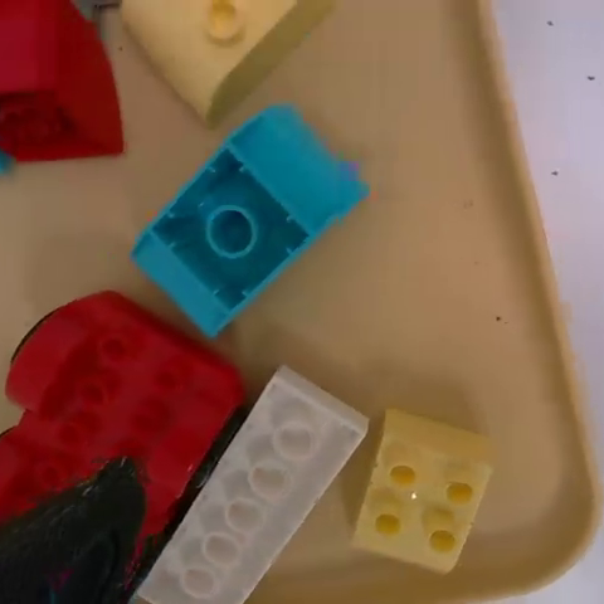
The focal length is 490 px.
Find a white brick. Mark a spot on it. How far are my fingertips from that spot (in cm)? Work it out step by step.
Where the fingertips would meet: at (371, 485), depth ≈ 9.5 cm
White brick: at (252, 497), depth ≈ 15.2 cm
Forward = object depth − fingertip depth = 15.2 − 9.5 = 5.7 cm
Right of the fingertips ≈ -3.7 cm
Down from the fingertips ≈ 2.5 cm
Straight-line distance = √(forward² + right² + down²) = √(5.7² + (-3.7)² + 2.5²) = 7.2 cm
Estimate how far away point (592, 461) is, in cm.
14.8
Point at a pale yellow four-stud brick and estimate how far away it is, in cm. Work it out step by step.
Position in the image: (424, 492)
Edges: (402, 561), (443, 424)
Size in pixels = √((443 − 402)² + (561 − 424)²) = 143 px
True size ≈ 4.3 cm
Depth = focal length × true size / size in pixels = 490 × 4.3 / 143 = 14.7 cm
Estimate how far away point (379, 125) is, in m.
0.137
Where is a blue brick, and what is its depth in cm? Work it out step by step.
Position in the image: (252, 214)
Edges: (167, 293), (321, 142)
Size in pixels = √((321 − 167)² + (293 − 142)²) = 216 px
True size ≈ 5.8 cm
Depth = focal length × true size / size in pixels = 490 × 5.8 / 216 = 13.2 cm
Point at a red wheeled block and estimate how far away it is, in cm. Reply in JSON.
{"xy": [108, 391], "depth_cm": 13.9}
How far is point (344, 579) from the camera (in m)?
0.174
